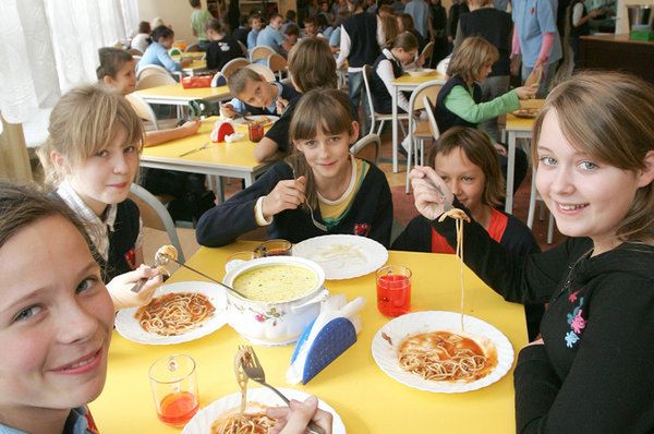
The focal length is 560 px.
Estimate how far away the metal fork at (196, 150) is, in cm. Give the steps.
Opposite edges: (179, 157), (209, 144)
Real span ~ 19.4 cm
Span in the image = sqrt((209 - 179)**2 + (157 - 144)**2) = 33 px
Distance from the camera = focal length * real span / span in the image = 560 * 19.4 / 33 = 329.2 cm
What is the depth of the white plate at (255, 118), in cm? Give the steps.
Opposite edges: (232, 120), (276, 120)
Real span ~ 30.1 cm
Span in the image = 276 - 232 = 44 px
Distance from the camera = focal length * real span / span in the image = 560 * 30.1 / 44 = 383.1 cm
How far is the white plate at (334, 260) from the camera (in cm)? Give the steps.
Opposite edges: (292, 255), (387, 250)
Real span ~ 29.2 cm
Span in the image = sqrt((387 - 292)**2 + (255 - 250)**2) = 95 px
Distance from the camera = focal length * real span / span in the image = 560 * 29.2 / 95 = 172.1 cm
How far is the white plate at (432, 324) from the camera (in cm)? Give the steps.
Opposite edges: (370, 352), (515, 352)
Real span ~ 32.4 cm
Span in the image = 515 - 370 = 145 px
Distance from the camera = focal length * real span / span in the image = 560 * 32.4 / 145 = 125.1 cm
